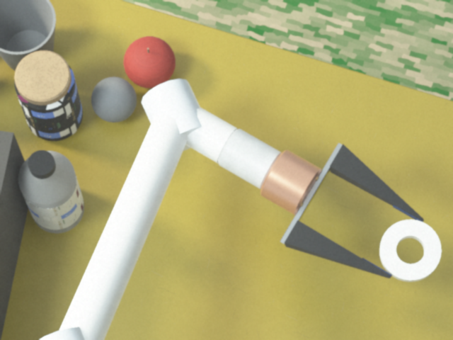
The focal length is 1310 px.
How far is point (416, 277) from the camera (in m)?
1.44
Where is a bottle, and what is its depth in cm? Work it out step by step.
Pixel: (52, 191)
Edges: (24, 200), (77, 182)
Apparent span = sqrt((77 - 24)^2 + (200 - 182)^2) = 56 px
True span ≈ 6.3 cm
Distance from the camera = focal length * true span / apparent span = 1310 * 6.3 / 56 = 147.4 cm
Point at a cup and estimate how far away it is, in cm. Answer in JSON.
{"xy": [25, 29], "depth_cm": 168.8}
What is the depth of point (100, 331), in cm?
131.0
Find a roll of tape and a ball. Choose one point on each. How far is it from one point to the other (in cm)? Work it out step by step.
Roll of tape: at (418, 234), depth ≈ 145.3 cm
Ball: at (114, 99), depth ≈ 160.3 cm
Difference in the image plane ≈ 38.5 cm
Depth difference = 160.3 - 145.3 = 15.0 cm
Total distance = sqrt(difference in the image plane^2 + depth difference^2) = sqrt(38.5^2 + 15.0^2) = 41.3 cm
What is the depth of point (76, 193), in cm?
153.5
